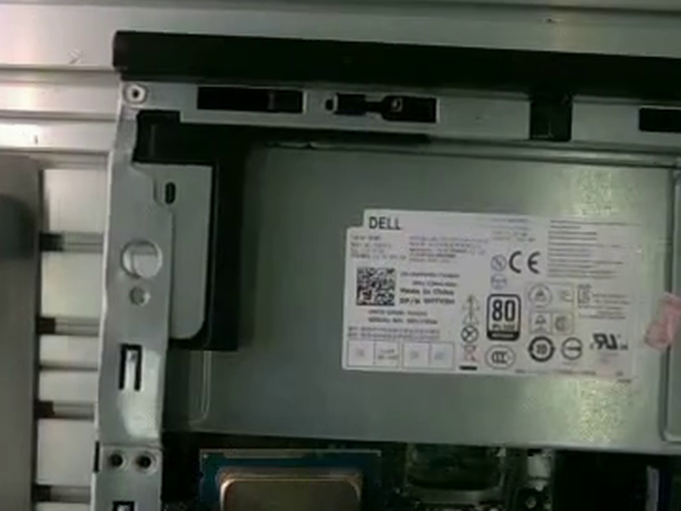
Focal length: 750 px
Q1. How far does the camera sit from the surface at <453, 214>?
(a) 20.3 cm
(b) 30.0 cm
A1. (a)

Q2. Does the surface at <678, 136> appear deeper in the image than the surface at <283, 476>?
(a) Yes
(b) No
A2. (a)

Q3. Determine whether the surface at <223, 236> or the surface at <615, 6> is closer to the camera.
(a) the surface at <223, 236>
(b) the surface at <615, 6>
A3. (a)

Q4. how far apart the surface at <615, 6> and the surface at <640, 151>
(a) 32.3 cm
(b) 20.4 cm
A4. (b)

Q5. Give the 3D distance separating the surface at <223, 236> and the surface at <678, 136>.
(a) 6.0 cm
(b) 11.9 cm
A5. (b)

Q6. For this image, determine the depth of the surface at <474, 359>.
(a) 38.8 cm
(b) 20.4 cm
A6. (b)

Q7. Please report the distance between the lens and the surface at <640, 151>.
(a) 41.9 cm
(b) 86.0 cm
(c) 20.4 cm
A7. (c)

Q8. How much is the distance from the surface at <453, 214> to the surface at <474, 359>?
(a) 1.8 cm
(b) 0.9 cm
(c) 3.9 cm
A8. (c)

